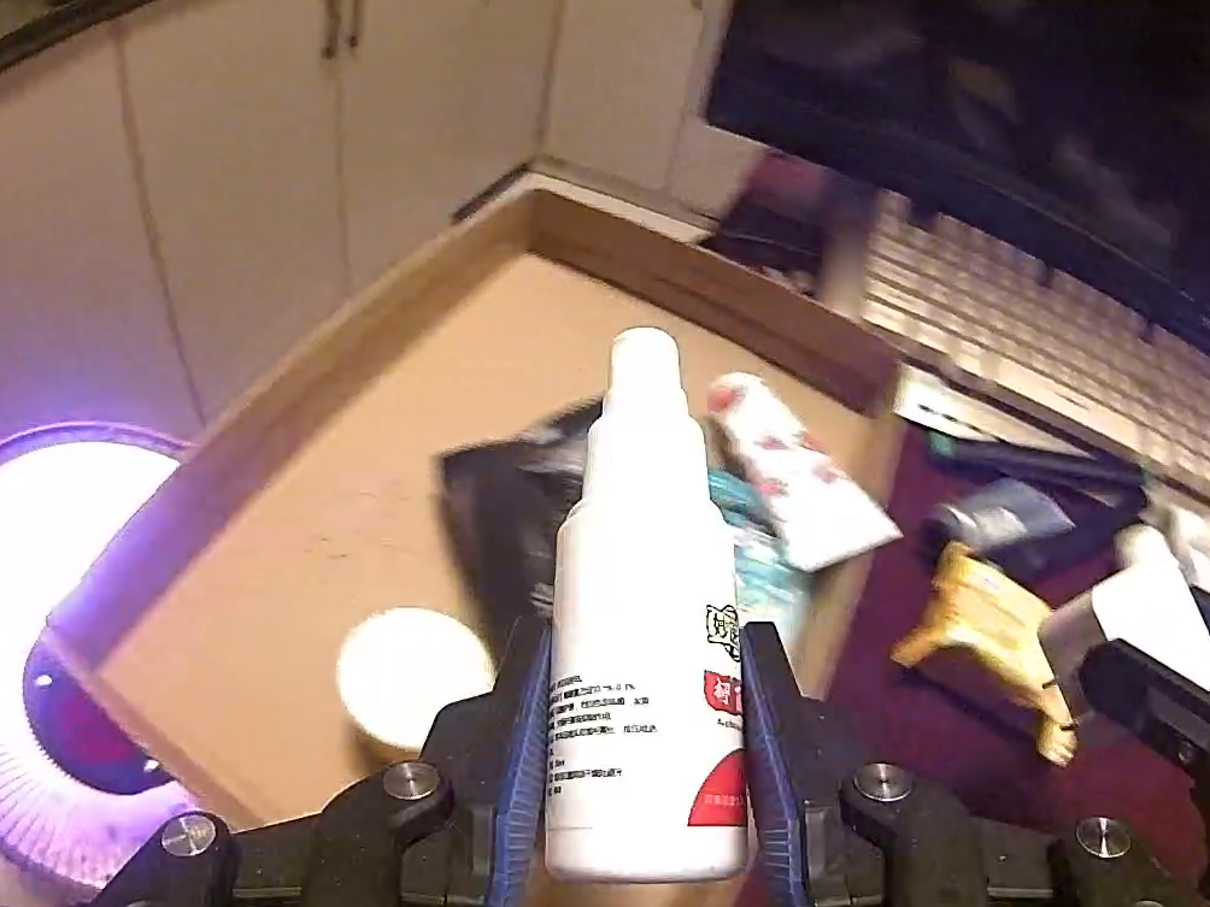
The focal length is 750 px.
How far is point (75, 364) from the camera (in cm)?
70.3
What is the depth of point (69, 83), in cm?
51.4
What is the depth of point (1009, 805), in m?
0.229
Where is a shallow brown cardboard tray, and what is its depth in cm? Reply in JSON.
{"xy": [313, 525], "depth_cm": 24.2}
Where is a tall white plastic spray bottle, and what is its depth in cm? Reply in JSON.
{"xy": [645, 634], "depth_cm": 10.4}
